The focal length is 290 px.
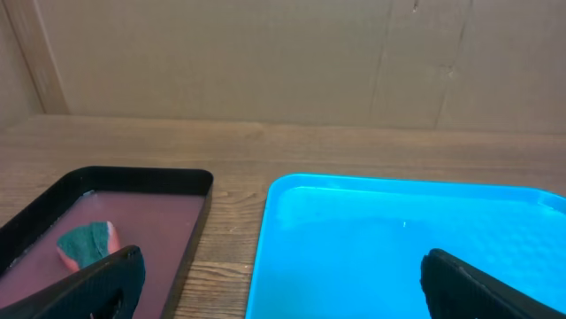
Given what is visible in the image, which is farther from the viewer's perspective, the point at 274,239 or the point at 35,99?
the point at 35,99

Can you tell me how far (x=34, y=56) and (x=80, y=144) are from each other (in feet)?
0.81

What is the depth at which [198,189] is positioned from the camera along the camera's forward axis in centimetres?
38.1

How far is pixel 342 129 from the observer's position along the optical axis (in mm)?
599

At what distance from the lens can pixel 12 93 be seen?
575 millimetres

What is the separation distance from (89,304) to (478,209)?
44.4cm

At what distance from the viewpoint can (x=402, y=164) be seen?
48.7 cm

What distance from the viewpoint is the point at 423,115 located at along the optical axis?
1.997 ft

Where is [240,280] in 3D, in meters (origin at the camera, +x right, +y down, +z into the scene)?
(-0.042, 0.118, 0.282)

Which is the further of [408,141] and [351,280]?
[408,141]

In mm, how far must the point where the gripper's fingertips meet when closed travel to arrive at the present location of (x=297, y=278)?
206

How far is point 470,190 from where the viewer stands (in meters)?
0.41

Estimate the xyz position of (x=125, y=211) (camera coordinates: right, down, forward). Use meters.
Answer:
(-0.198, 0.063, 0.356)

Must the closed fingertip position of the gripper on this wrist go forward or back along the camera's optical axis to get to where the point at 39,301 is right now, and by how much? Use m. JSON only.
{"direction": "back", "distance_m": 0.036}

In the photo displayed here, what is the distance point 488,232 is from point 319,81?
15.10 inches

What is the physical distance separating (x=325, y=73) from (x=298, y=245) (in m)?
0.37

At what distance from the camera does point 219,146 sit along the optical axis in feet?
1.71

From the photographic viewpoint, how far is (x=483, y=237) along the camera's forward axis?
34.1 centimetres

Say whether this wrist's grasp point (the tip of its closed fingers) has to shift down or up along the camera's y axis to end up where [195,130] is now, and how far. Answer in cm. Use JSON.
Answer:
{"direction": "up", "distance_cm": 9.4}

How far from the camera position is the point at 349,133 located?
58.7 cm

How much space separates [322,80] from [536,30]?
396 mm

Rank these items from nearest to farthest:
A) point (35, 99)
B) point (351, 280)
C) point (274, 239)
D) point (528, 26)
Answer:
point (351, 280)
point (274, 239)
point (528, 26)
point (35, 99)

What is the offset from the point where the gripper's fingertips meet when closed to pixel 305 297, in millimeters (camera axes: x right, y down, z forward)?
(21, 94, 172)

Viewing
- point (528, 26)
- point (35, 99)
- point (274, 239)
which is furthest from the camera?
point (35, 99)

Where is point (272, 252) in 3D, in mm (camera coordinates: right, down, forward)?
(-12, 100, 311)

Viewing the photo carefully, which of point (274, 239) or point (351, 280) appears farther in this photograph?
point (274, 239)

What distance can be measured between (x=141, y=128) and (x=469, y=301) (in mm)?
609
